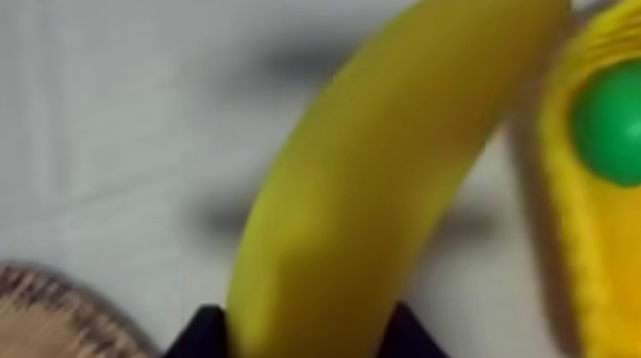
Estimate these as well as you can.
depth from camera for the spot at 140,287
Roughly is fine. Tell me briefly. The camera is separated from the spot at 140,287 by 38 cm.
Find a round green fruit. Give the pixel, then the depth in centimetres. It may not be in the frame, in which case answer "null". 627,121, 29 cm
